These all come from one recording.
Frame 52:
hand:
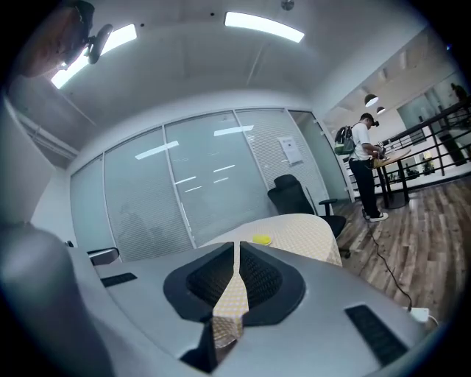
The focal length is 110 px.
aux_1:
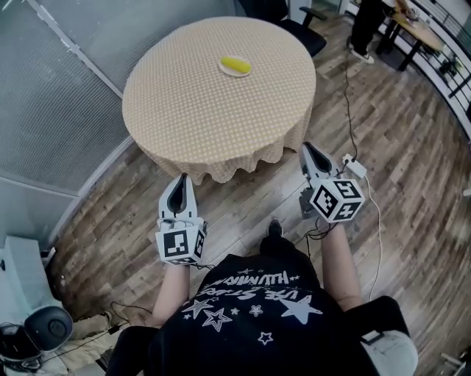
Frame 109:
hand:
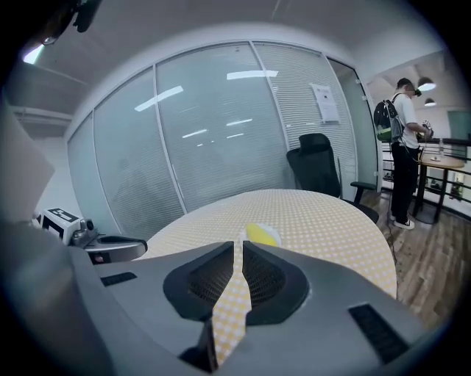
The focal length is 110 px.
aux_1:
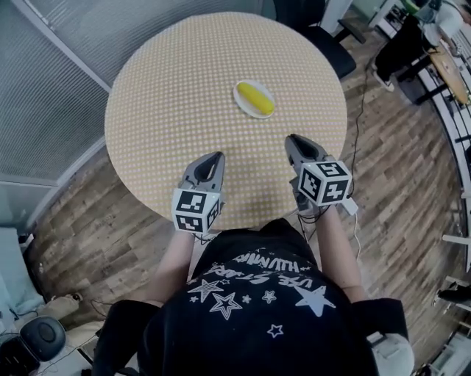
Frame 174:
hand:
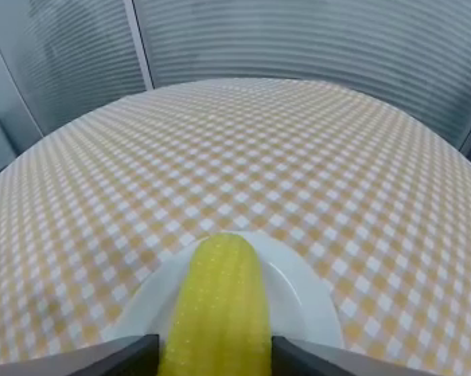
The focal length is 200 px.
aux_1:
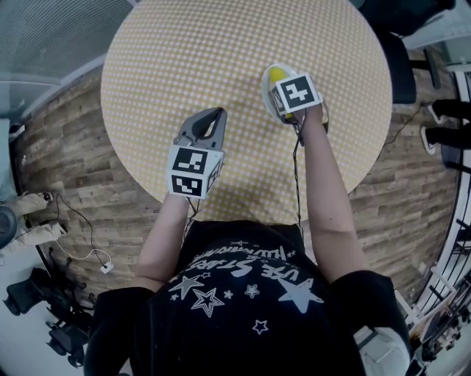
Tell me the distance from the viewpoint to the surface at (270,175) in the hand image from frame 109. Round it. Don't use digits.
One hundred centimetres

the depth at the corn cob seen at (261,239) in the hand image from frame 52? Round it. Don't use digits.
Fifty-seven centimetres

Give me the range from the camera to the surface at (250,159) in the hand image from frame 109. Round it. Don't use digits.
Ninety-six centimetres

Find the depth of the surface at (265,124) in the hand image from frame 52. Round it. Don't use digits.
One hundred sixty-four centimetres

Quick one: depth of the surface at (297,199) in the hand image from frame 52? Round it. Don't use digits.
One hundred thirty centimetres

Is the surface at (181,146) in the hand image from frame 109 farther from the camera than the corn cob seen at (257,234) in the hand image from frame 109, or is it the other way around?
The surface at (181,146) in the hand image from frame 109

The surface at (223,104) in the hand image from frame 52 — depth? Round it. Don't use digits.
One hundred fifty-seven centimetres

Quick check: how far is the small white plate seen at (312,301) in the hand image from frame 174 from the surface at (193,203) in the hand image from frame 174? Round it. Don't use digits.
Thirteen centimetres

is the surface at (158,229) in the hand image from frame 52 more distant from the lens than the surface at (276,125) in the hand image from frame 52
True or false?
False

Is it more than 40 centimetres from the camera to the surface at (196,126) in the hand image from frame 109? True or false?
True

